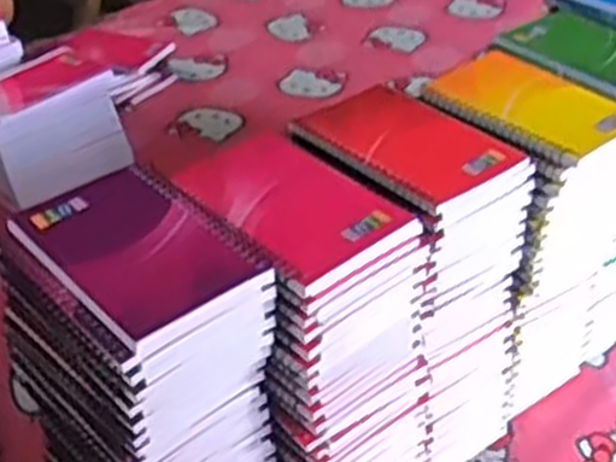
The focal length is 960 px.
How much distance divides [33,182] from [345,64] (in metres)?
0.461

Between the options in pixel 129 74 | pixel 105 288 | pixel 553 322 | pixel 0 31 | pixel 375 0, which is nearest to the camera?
pixel 105 288

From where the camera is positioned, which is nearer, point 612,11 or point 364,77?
point 612,11

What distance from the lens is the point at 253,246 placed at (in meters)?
0.504

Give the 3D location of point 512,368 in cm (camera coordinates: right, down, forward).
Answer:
(15.2, 10.2, 70.1)

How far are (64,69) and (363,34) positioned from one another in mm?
446

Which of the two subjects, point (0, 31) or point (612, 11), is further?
point (0, 31)

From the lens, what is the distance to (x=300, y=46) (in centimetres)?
133.2

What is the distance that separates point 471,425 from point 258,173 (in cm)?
27.0

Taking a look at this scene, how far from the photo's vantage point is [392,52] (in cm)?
130.8

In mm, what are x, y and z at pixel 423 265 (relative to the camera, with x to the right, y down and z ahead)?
(68, 20, 556)

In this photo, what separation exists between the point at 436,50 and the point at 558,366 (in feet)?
2.114

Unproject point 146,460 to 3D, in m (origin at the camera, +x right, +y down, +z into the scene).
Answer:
(-0.085, 0.120, 0.506)

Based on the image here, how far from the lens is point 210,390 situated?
513 millimetres

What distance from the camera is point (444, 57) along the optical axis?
4.195 feet

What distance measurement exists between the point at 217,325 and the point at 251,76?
81.6 centimetres

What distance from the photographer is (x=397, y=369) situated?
0.584 meters

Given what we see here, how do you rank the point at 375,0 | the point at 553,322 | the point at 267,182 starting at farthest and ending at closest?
the point at 375,0, the point at 553,322, the point at 267,182

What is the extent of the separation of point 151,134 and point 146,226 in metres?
0.642

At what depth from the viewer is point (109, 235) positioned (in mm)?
514

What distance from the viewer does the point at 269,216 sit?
530 millimetres

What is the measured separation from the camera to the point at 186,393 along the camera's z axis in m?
0.493

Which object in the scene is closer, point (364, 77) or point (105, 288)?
point (105, 288)
